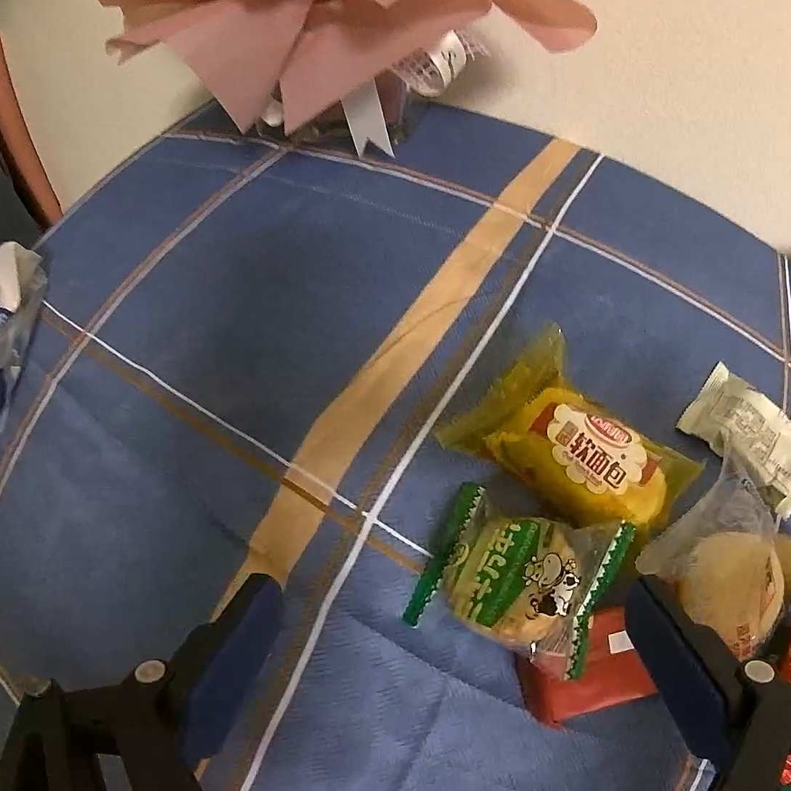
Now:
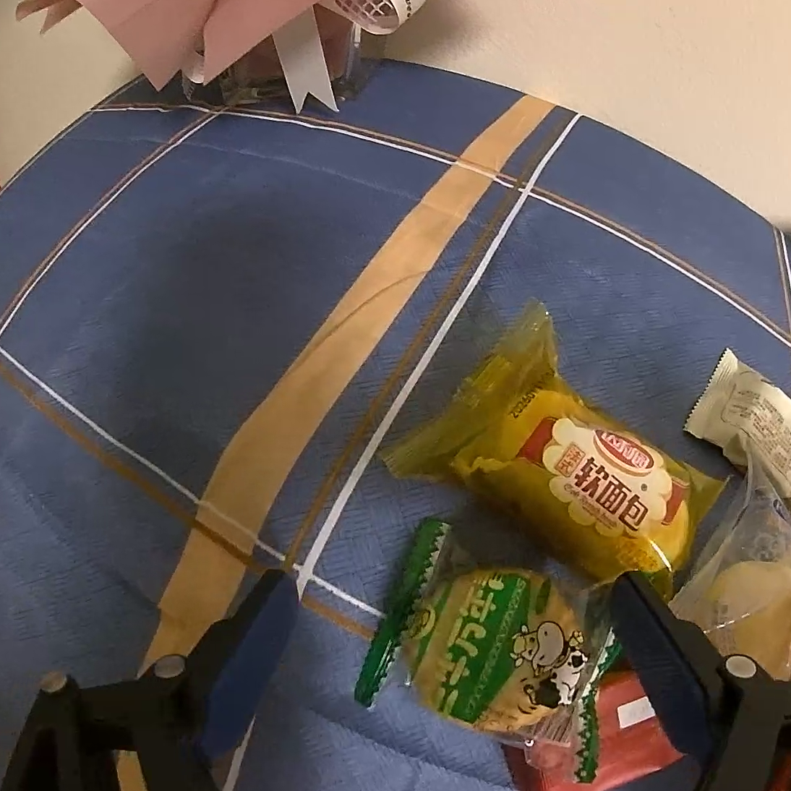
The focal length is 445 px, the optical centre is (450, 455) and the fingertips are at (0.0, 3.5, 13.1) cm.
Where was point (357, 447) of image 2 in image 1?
[414, 429]
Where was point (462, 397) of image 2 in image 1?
[494, 392]
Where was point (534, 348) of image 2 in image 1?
[547, 357]
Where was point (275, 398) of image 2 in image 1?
[350, 391]
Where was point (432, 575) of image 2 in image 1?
[469, 524]
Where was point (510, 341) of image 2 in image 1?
[530, 352]
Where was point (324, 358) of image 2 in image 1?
[388, 363]
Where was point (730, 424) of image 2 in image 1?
[715, 423]
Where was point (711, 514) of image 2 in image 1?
[690, 490]
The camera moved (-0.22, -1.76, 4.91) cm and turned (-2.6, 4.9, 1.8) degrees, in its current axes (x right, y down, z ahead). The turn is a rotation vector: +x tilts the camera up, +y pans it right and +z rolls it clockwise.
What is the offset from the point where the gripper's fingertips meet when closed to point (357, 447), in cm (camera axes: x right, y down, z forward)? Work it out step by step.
Same point in image 1: (414, 429)
Lens distortion: small
Without the rotation = (414, 429) rotated by (2.6, -4.9, -1.8) degrees = (374, 410)
Shift in y = 410 - 447 = -37 px
Pixels from centre = 410 - 455 = -45 px
Depth = (focal length · move down - pixels from centre · move ahead) / shift = (445 · (-1.76) - (-45) · 4.91) / (-37) = (-783.2 - (-220.95)) / (-37) = -562.25 / (-37) = 15.2 cm
Right of the camera = (x - centre x) · depth / focal length = (357 - 450) · 15.2 / 445 = -3.2 cm
Down from the camera = (y - centre y) · depth / focal length = (447 - 455) · 15.2 / 445 = -0.3 cm
From the fingertips = (right, down, depth) - fingertips = (-3.2, -0.3, 15.2) - (0.0, 3.5, 13.1) = (-3.2, -3.8, 2.1) cm
If I closed now, would that point be between the fingertips? no
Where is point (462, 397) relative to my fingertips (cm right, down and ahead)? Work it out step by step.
Same point in image 1: (494, 392)
Lens distortion: small
Without the rotation = (494, 392) rotated by (2.6, -4.9, -1.8) degrees = (454, 371)
Shift in y = 371 - 397 = -26 px
Pixels from centre = 371 - 455 = -84 px
Depth = (focal length · move down - pixels from centre · move ahead) / shift = (445 · (-1.76) - (-84) · 4.91) / (-26) = (-783.2 - (-412.44)) / (-26) = -370.76 / (-26) = 14.3 cm
Right of the camera = (x - centre x) · depth / focal length = (462 - 450) · 14.3 / 445 = 0.4 cm
Down from the camera = (y - centre y) · depth / focal length = (397 - 455) · 14.3 / 445 = -1.9 cm
From the fingertips = (right, down, depth) - fingertips = (0.4, -1.9, 14.3) - (0.0, 3.5, 13.1) = (0.4, -5.4, 1.2) cm
If I closed now, would that point be between the fingertips? no
